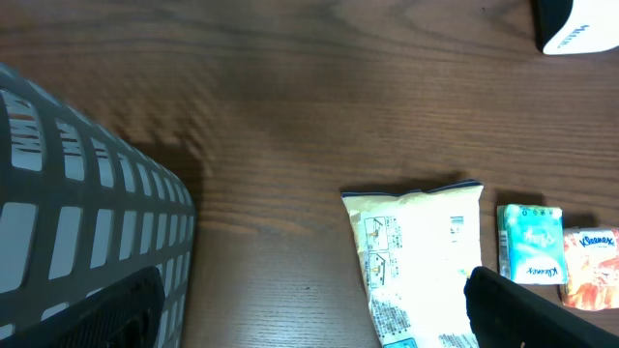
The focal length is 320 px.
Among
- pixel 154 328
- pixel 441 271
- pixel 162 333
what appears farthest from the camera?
pixel 441 271

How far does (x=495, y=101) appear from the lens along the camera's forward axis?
0.34 metres

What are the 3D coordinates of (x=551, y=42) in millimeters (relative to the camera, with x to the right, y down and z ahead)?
(257, -142, 332)

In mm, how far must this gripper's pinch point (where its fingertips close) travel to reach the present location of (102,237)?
113

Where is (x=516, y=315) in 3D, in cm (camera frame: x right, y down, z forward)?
(4.5, 3.1, 6.8)

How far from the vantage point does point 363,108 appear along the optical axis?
0.34m

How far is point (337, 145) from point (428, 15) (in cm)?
18.7

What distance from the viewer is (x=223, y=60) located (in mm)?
349

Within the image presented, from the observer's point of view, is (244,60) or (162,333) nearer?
(162,333)

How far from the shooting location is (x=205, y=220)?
0.32 m

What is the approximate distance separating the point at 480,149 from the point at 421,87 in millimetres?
92

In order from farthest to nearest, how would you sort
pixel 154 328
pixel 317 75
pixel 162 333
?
pixel 317 75 > pixel 162 333 > pixel 154 328

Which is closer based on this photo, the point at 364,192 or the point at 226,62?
the point at 364,192

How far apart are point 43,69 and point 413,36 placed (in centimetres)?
41.7

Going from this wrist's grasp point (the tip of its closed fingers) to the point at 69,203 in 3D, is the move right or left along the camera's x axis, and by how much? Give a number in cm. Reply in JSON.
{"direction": "left", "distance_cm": 9.8}

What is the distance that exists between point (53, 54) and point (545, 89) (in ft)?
1.81

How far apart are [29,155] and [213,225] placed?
22.1cm

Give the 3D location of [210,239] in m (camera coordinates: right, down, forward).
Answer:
(-0.104, 0.066, 0.321)

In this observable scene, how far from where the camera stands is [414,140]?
338mm

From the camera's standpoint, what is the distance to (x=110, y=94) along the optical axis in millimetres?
343

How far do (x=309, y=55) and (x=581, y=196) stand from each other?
0.33 metres

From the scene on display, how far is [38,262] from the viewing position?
0.367ft

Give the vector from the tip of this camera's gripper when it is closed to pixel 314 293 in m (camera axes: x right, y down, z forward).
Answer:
(0.004, 0.085, 0.219)

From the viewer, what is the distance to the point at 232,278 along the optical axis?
1.036 ft

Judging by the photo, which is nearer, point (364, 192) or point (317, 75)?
point (364, 192)

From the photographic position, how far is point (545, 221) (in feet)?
0.97

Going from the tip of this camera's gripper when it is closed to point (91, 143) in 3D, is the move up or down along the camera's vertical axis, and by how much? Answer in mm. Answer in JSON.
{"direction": "up", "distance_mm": 49}
